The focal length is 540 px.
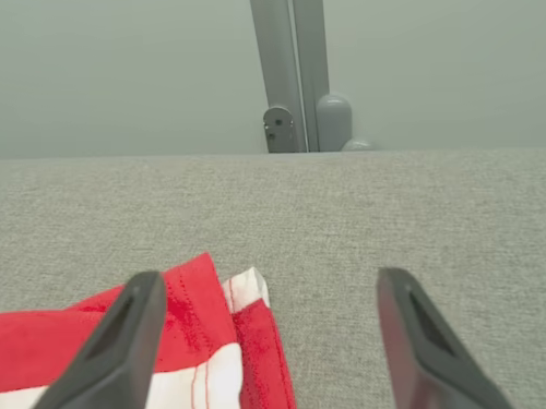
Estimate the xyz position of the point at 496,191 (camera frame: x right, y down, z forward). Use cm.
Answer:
(10.2, -0.6, 25.1)

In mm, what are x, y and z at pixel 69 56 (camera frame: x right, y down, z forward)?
(-215, -157, 570)

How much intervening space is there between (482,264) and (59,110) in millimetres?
538

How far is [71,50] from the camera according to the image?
56.4cm

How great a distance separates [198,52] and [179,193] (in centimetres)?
30.1

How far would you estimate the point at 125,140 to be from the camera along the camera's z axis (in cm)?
63.2

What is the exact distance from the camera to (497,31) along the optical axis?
18.79 inches

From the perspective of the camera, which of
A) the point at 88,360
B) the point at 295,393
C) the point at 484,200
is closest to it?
the point at 88,360

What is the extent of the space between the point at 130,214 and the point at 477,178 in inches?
6.74

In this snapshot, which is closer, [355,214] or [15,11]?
[355,214]

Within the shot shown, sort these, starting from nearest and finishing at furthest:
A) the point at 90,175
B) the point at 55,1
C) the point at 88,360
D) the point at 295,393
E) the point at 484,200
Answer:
1. the point at 88,360
2. the point at 295,393
3. the point at 484,200
4. the point at 90,175
5. the point at 55,1

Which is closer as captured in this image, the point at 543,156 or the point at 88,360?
the point at 88,360

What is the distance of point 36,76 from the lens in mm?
594

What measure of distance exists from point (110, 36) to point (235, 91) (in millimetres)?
136

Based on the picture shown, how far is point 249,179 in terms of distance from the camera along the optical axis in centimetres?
28.5

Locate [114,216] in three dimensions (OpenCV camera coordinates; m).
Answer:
(-0.081, 0.006, 0.273)

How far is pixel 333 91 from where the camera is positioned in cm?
55.3

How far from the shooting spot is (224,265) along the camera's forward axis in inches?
9.11

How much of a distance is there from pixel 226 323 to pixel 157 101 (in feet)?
1.43

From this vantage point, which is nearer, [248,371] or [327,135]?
[248,371]

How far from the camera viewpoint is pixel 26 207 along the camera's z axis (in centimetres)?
29.1

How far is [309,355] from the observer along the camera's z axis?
189mm

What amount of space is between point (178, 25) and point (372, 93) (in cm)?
20.1
